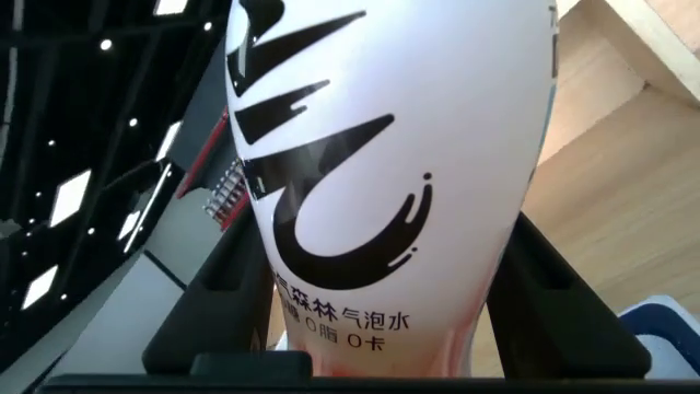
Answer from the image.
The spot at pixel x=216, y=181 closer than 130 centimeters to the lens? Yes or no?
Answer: No
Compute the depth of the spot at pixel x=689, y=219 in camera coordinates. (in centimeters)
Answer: 28.4
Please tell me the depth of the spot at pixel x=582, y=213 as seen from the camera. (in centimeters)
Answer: 38.0
